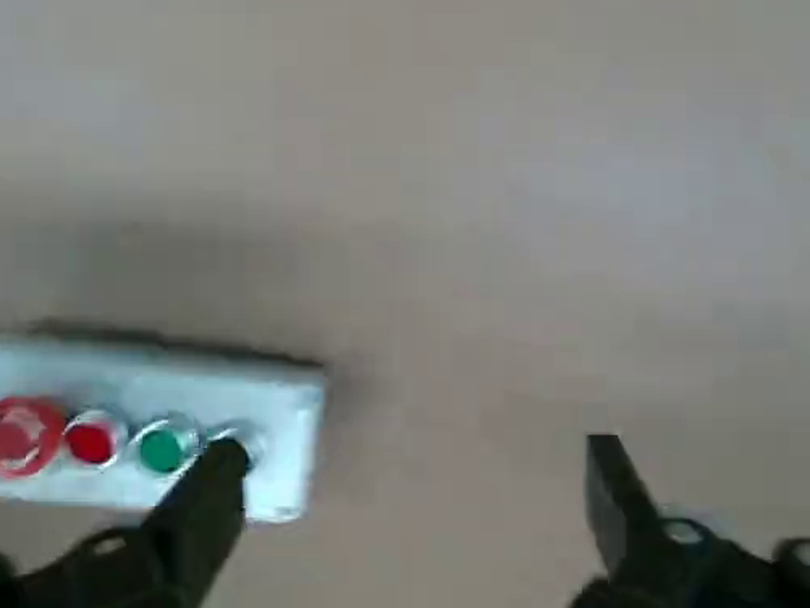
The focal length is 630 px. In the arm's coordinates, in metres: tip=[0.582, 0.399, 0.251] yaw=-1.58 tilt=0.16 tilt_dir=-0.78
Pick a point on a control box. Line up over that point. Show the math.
Control box: pixel (62, 419)
Where the gripper would land: (400, 311)
Gap right in the image ≈ -0.165 m
Gap up in the image ≈ -0.038 m
Image right, in the arm's axes = (cos(yaw), sin(yaw)) = (cos(-1.58), sin(-1.58)) = (-0.009, -1.000)
Image up, in the arm's axes = (-sin(yaw), cos(yaw)) = (1.000, -0.009)
Move = gap right × image right + gap up × image up = -0.165 × (-0.009, -1.000) + (-0.038) × (1.000, -0.009) = (-0.037, 0.165) m
Goal = tip + move = (0.582, 0.399) + (-0.037, 0.165) = (0.545, 0.564) m
Distance to move = √((-0.037)² + 0.165²) = 0.169 m
Lined up to begin with (within 0.02 m)? 0.169 ≥ 0.02, so no
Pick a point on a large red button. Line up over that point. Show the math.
Large red button: pixel (16, 432)
Where the gripper would land: (400, 311)
Gap right in the image ≈ -0.179 m
Gap up in the image ≈ -0.040 m
Image right, in the arm's axes = (cos(yaw), sin(yaw)) = (cos(-1.58), sin(-1.58)) = (-0.009, -1.000)
Image up, in the arm's axes = (-sin(yaw), cos(yaw)) = (1.000, -0.009)
Move = gap right × image right + gap up × image up = -0.179 × (-0.009, -1.000) + (-0.040) × (1.000, -0.009) = (-0.038, 0.179) m
Goal = tip + move = (0.582, 0.399) + (-0.038, 0.179) = (0.544, 0.578) m
Distance to move = √((-0.038)² + 0.179²) = 0.183 m
Lined up to begin with (within 0.02 m)? 0.183 ≥ 0.02, so no
